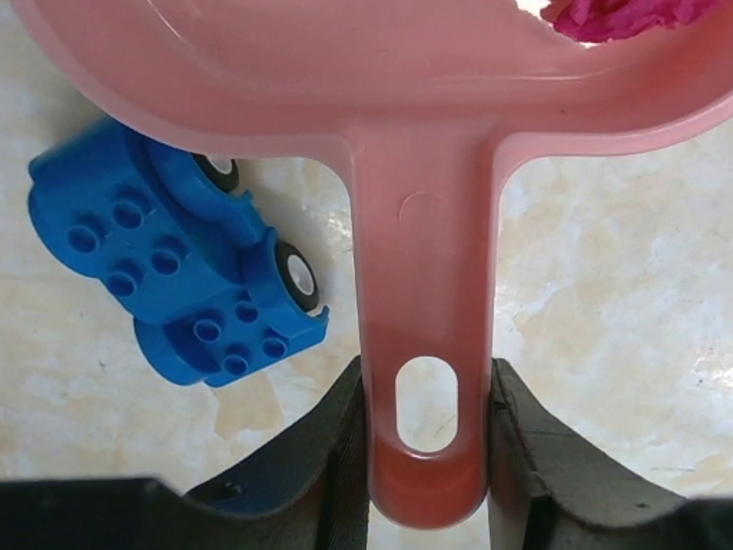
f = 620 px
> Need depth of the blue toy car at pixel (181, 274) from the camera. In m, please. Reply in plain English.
The distance between the lens and the blue toy car at pixel (181, 274) is 0.189 metres.
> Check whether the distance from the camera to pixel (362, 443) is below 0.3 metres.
Yes.
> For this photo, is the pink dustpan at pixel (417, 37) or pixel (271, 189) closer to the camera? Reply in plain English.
Comparing the pink dustpan at pixel (417, 37) with pixel (271, 189), the nearer to the camera is the pink dustpan at pixel (417, 37).
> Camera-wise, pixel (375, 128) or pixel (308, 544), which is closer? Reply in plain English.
In the comparison between pixel (375, 128) and pixel (308, 544), the closer to the camera is pixel (308, 544).
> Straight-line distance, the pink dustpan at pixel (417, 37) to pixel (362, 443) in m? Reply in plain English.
Measured in 3D, the distance from the pink dustpan at pixel (417, 37) to pixel (362, 443) is 0.080 metres.
